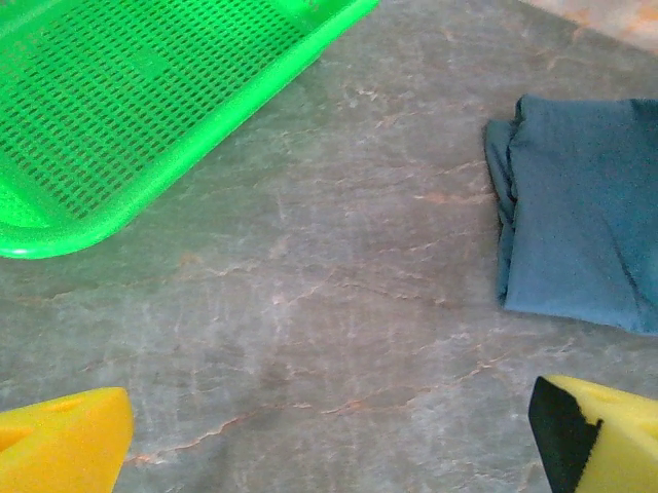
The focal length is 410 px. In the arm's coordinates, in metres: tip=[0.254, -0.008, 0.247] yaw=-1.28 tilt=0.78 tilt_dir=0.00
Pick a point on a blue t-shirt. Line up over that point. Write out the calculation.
Blue t-shirt: pixel (581, 226)
Where the gripper would land: (249, 377)
Gap right in the picture ≈ 0.336 m
Gap up in the picture ≈ 0.147 m
Picture right, in the arm's axes = (cos(yaw), sin(yaw)) = (cos(-1.28), sin(-1.28)) = (0.287, -0.958)
Picture up, in the arm's axes = (-sin(yaw), cos(yaw)) = (0.958, 0.287)
Move = gap right × picture right + gap up × picture up = 0.336 × (0.287, -0.958) + 0.147 × (0.958, 0.287) = (0.237, -0.280) m
New position = tip + move = (0.254, -0.008) + (0.237, -0.280) = (0.491, -0.288) m
Length of the move = √(0.237² + (-0.280)²) = 0.367 m
Lined up to begin with (within 0.02 m)? 0.367 ≥ 0.02, so no
